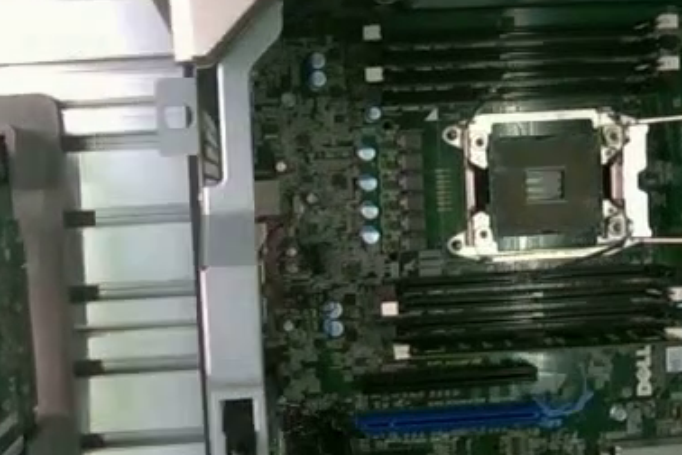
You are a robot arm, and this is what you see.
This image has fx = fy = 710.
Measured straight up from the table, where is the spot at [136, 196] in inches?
0.0 inches.
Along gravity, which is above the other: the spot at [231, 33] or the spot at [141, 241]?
The spot at [231, 33].
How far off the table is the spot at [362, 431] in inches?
0.7 inches.
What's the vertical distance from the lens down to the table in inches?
14.8 inches.
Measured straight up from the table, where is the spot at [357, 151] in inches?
0.8 inches.
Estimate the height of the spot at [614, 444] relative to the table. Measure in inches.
0.6 inches.
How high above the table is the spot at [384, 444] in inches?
0.6 inches.
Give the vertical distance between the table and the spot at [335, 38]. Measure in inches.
0.7 inches.
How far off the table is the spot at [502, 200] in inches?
0.7 inches.
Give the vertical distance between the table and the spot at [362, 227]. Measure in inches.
0.7 inches.
